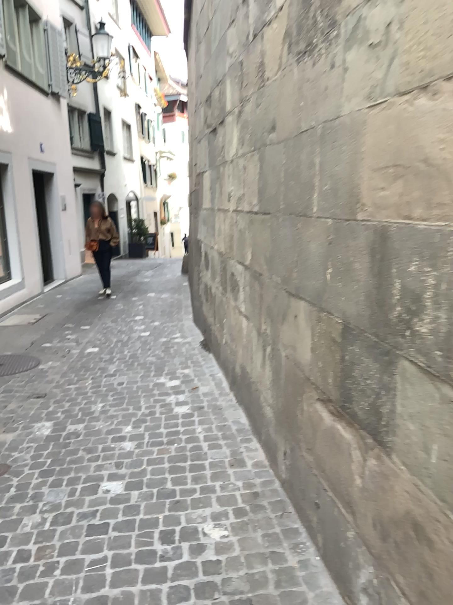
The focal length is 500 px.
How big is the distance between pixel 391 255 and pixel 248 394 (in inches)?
83.2

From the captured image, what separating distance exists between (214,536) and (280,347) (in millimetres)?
947

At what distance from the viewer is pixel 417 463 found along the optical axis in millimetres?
1343

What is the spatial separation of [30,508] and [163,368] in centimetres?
205

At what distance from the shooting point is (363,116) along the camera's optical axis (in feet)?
5.27

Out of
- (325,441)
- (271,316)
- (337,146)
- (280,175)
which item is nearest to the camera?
(337,146)

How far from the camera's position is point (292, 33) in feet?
7.52

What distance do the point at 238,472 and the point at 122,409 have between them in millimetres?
1223

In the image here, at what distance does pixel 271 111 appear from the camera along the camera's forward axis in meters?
2.65

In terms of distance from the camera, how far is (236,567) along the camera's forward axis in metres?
2.03

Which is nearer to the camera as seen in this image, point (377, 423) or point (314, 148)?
point (377, 423)

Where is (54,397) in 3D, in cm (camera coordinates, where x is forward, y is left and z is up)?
(395, 134, -79)

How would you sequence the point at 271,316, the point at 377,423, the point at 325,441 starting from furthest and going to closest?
the point at 271,316 > the point at 325,441 > the point at 377,423

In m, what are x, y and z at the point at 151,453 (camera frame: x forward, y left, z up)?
(2.96, 0.44, -0.92)

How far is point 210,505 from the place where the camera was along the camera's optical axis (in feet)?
8.03

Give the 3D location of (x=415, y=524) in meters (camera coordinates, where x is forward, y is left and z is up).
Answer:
(1.40, -0.53, -0.64)

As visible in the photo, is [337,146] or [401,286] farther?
[337,146]

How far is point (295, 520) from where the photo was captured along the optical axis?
2268 mm

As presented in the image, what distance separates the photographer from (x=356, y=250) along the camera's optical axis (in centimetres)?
169

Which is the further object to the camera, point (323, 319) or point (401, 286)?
point (323, 319)

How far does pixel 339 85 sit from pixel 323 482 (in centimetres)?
154

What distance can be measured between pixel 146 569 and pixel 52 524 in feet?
1.93

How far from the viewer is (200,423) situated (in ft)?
11.0
